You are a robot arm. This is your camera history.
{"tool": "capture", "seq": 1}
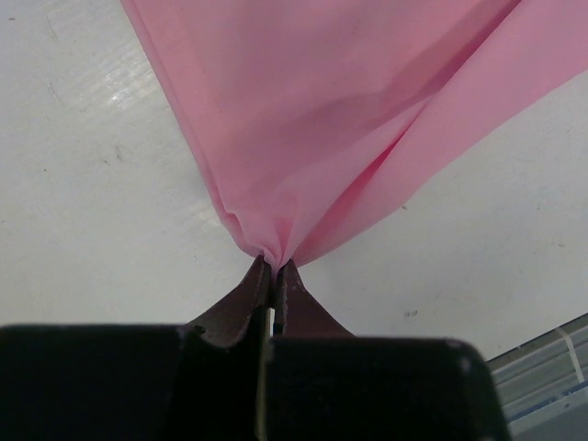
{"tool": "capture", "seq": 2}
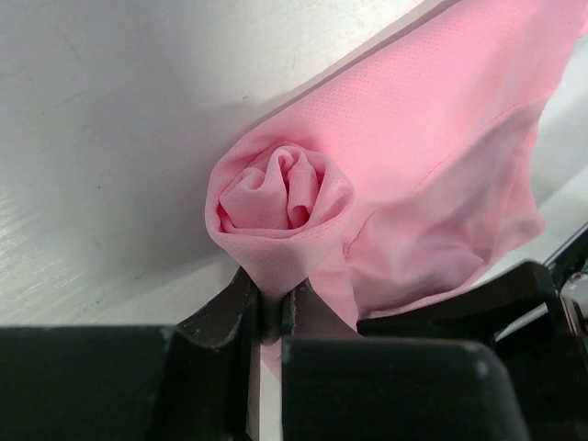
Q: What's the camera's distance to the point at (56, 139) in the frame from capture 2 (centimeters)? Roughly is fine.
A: 10
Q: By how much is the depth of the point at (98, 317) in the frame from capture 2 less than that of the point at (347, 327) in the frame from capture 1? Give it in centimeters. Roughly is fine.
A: 12
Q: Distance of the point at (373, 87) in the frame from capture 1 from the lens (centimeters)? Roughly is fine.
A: 18
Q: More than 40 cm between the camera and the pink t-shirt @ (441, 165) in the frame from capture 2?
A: no
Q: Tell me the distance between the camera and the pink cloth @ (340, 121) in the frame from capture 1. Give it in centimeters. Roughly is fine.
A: 19
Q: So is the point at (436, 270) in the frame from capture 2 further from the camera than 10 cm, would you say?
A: yes
